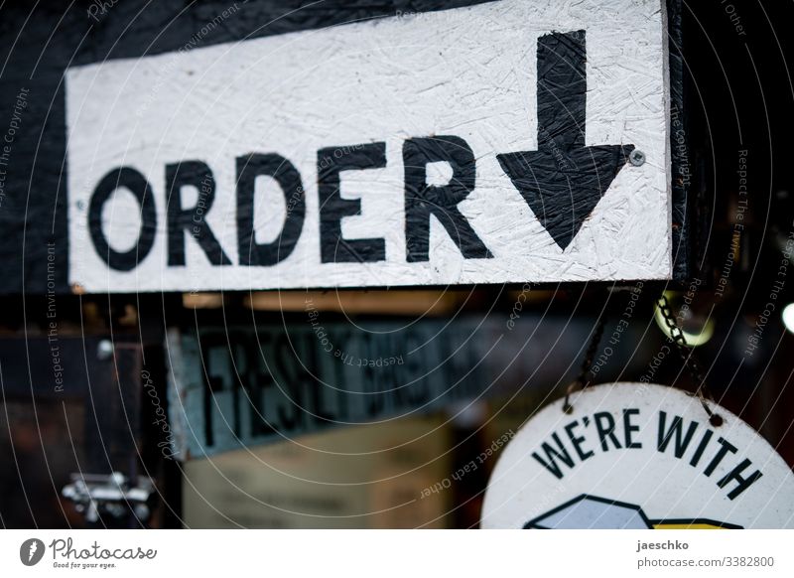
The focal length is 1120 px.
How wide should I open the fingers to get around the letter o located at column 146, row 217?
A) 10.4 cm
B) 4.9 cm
B
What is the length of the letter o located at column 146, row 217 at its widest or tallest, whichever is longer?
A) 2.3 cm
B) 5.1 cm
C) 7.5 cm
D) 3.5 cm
C
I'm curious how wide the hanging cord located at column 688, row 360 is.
0.7 cm
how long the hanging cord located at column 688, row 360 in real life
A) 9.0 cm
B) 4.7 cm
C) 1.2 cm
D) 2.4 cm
A
